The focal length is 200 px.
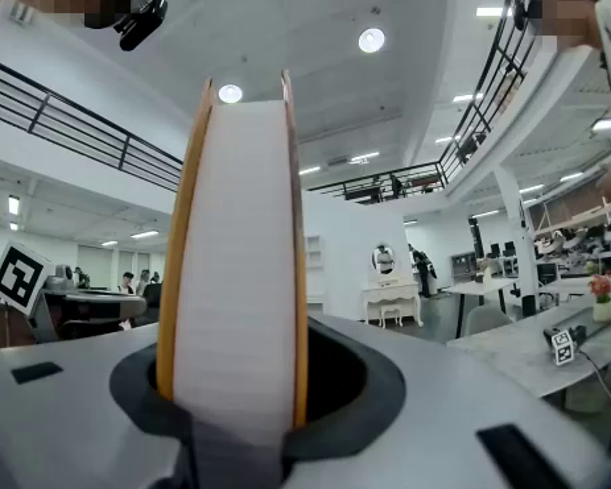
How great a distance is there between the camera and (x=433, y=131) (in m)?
6.483

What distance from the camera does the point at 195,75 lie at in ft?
10.443

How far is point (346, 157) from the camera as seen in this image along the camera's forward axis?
810.0 cm

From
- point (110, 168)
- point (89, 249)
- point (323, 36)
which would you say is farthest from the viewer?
point (89, 249)

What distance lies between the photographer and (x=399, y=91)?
4.922 m

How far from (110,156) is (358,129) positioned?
7.311 meters

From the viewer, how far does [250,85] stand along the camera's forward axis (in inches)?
157.27

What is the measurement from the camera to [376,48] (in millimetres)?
2618

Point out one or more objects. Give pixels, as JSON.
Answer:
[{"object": "book", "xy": [235, 257]}]

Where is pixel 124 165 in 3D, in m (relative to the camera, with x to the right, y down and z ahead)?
(-3.089, -1.301, 2.368)

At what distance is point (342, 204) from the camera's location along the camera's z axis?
4.157 metres

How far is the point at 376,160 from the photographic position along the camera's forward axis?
8561 mm

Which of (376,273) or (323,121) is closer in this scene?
(376,273)

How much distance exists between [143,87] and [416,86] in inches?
270.95

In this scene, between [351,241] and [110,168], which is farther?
[351,241]

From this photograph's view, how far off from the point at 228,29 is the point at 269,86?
1.882 metres

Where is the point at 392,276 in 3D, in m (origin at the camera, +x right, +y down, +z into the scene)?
(1.662, 0.620, 3.824)

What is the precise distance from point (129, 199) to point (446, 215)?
8.032 metres
